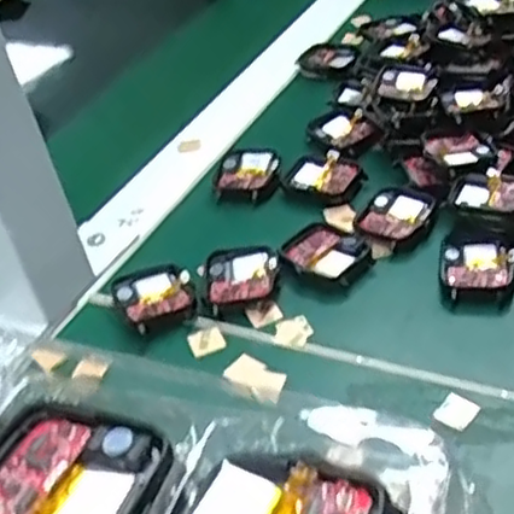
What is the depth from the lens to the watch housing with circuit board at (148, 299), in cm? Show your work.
Opposite edges: (113, 305), (191, 276)
Actual span parallel to the image plane ≈ 4.3 cm
Apparent span = √((191 - 113)² + (305 - 276)²) = 83 px
Focal length ≈ 800 px
Depth = focal length · actual span / apparent span = 800 · 4.3 / 83 = 41.4 cm
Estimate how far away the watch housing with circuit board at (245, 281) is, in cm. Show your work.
Opposite edges: (201, 275), (279, 275)
Actual span parallel to the image plane ≈ 4.1 cm
Apparent span = 279 - 201 = 78 px
Depth = focal length · actual span / apparent span = 800 · 4.1 / 78 = 42.1 cm
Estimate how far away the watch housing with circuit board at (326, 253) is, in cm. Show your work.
Opposite edges: (288, 239), (368, 269)
Actual span parallel to the image plane ≈ 4.6 cm
Apparent span = √((368 - 288)² + (269 - 239)²) = 85 px
Depth = focal length · actual span / apparent span = 800 · 4.6 / 85 = 43.3 cm
